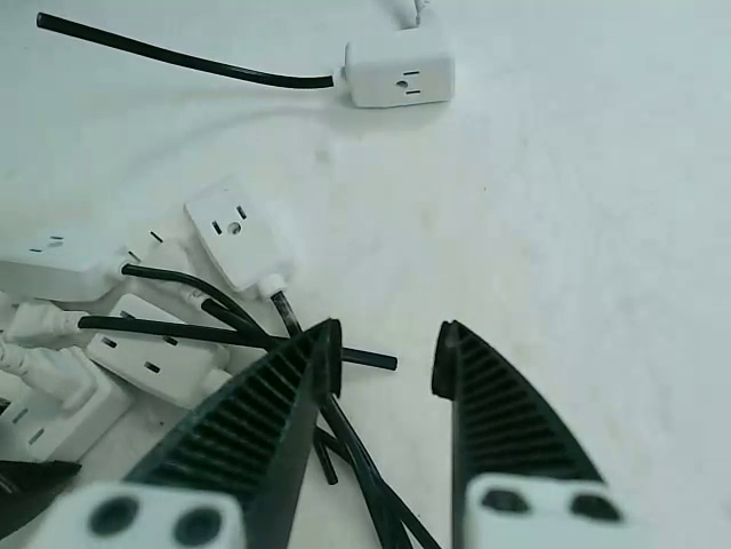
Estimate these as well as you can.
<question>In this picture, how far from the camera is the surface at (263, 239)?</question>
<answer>Roughly 8.1 in from the viewpoint.</answer>
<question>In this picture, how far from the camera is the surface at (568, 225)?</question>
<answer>Roughly 8.5 in from the viewpoint.</answer>
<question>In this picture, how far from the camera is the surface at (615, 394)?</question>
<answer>Roughly 7.4 in from the viewpoint.</answer>
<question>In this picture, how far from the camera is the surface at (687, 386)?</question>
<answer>Roughly 7.3 in from the viewpoint.</answer>
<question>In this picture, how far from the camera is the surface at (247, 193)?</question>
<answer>Roughly 8.5 in from the viewpoint.</answer>
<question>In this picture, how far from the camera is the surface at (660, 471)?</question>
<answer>Roughly 7.0 in from the viewpoint.</answer>
